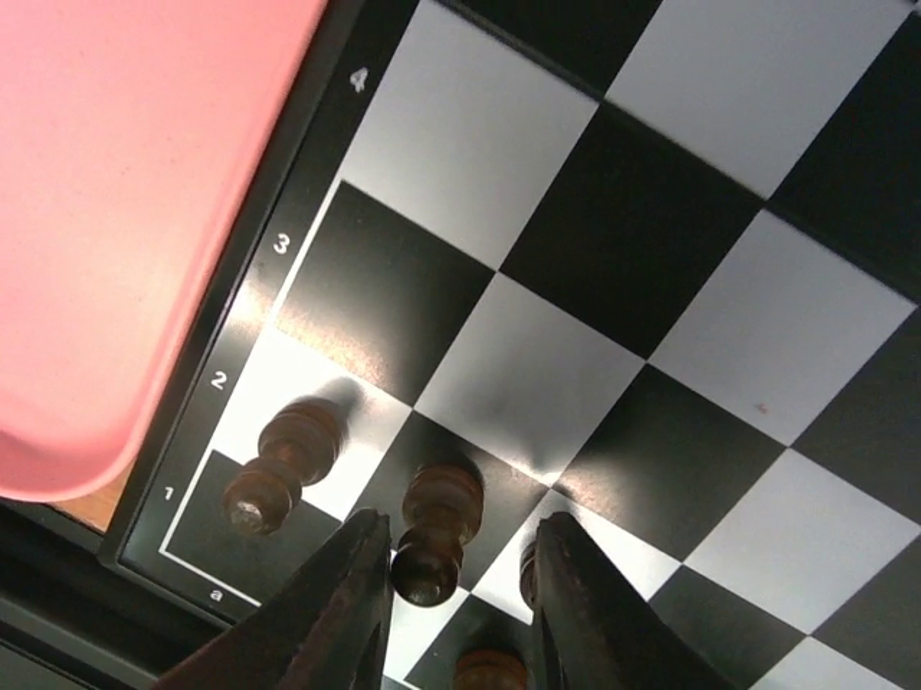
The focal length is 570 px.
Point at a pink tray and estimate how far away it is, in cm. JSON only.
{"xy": [138, 104], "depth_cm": 11.0}
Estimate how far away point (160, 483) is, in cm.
12.3
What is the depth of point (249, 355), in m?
0.111
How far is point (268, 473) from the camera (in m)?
0.093
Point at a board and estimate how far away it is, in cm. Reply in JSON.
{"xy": [593, 250], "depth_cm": 9.7}
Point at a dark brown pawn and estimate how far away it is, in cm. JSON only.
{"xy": [442, 502], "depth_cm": 10.5}
